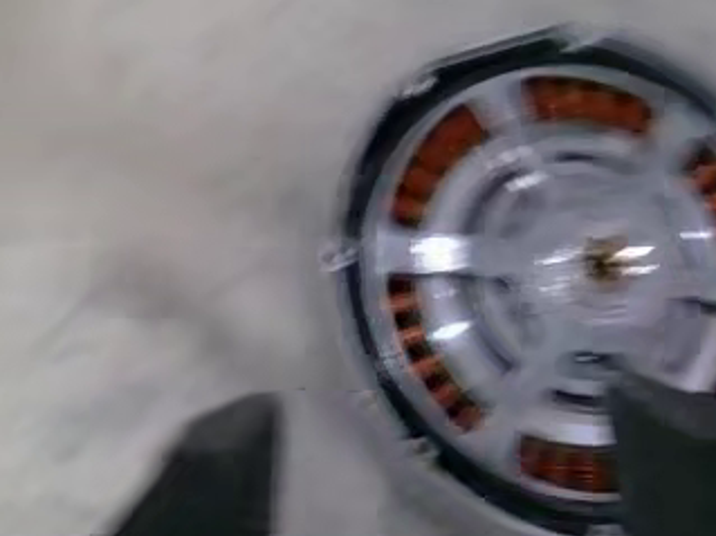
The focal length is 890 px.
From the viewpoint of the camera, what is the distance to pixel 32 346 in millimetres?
159

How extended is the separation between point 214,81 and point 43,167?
0.037m

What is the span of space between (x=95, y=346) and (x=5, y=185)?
0.116 ft

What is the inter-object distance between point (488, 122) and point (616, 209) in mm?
29

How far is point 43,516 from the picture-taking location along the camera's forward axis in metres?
0.150

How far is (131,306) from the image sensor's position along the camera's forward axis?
0.538 ft

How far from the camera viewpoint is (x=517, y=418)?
0.153m

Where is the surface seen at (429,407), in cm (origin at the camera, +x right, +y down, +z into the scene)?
(1.3, 2.4, 15.3)

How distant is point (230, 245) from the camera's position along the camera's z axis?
17.0cm

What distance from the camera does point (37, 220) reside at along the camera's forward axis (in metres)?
0.166

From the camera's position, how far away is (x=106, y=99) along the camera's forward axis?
0.176 meters

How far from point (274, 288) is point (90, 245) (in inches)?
1.38

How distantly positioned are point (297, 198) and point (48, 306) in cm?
5.1

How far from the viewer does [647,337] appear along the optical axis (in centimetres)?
15.9

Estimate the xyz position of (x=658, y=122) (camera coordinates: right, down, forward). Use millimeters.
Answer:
(58, -28, 172)

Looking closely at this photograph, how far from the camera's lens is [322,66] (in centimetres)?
18.7

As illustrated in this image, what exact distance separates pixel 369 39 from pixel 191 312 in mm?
70

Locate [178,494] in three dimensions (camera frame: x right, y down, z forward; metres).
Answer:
(-0.016, 0.021, 0.079)
